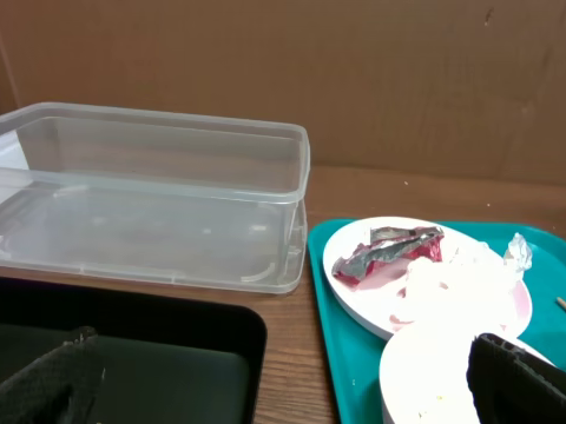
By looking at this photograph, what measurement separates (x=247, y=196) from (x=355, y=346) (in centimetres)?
14.7

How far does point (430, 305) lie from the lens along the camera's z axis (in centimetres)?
34.2

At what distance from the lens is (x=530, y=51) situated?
51.5 centimetres

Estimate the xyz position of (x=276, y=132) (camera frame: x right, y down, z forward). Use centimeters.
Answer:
(-0.7, -9.2, 44.3)

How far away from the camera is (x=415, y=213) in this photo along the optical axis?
501 mm

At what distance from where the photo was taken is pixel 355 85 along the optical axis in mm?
557

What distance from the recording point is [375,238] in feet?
1.161

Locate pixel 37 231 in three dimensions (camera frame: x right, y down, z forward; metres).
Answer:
(-0.214, 0.017, 0.334)

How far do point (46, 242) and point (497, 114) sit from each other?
0.597m

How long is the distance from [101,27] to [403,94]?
444 millimetres

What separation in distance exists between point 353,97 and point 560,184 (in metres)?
0.372

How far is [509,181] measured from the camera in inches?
23.99

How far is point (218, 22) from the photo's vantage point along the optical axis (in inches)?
20.81

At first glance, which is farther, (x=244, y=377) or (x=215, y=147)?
(x=215, y=147)

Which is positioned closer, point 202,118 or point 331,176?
point 202,118

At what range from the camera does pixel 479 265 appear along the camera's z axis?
39.2 cm

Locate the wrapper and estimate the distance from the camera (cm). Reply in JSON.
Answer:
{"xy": [388, 250], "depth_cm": 34.6}

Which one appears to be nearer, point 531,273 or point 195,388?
point 195,388
